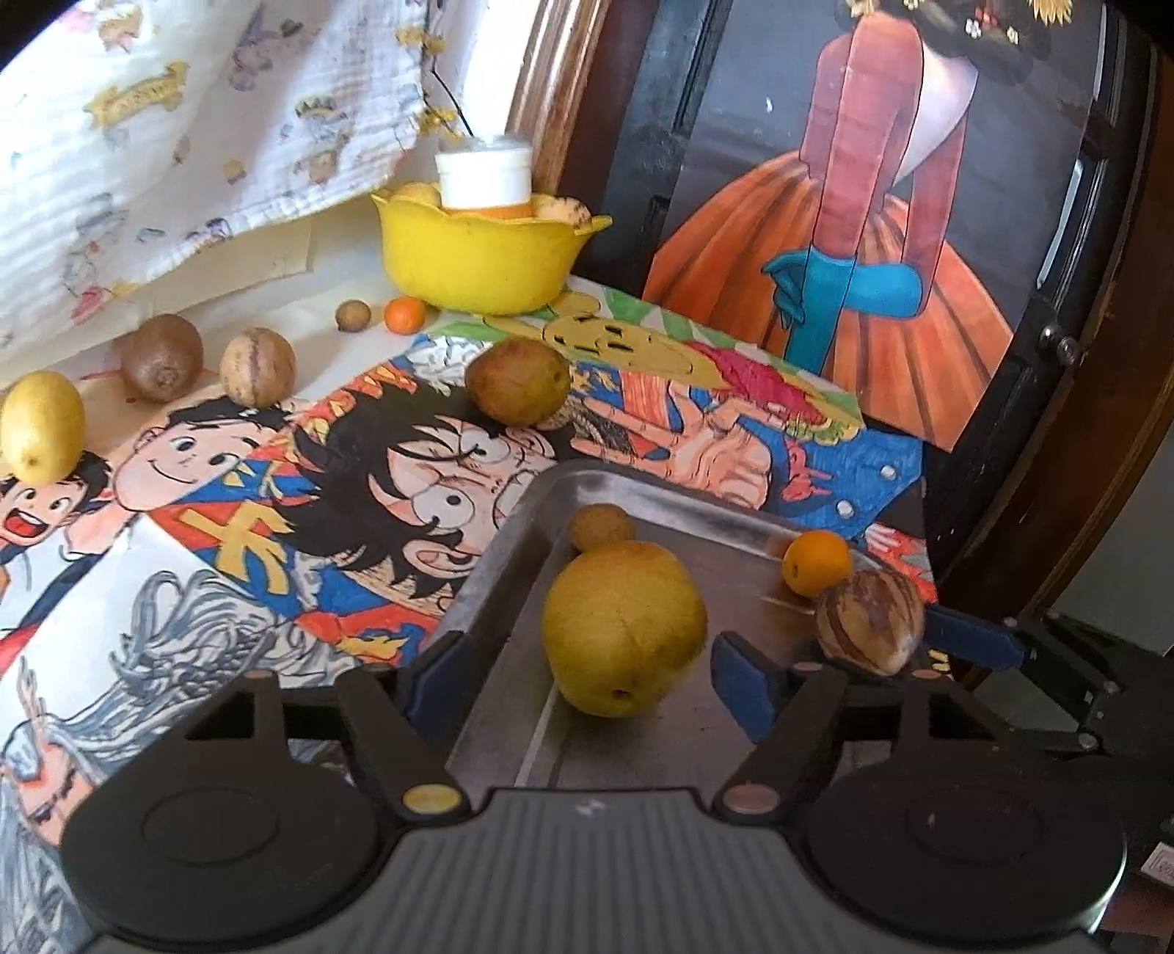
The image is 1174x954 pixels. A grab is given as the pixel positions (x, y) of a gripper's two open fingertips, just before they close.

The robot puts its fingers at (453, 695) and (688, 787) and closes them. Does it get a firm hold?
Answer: No

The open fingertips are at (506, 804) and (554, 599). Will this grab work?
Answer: No

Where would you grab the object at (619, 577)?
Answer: [[513, 603], [713, 687]]

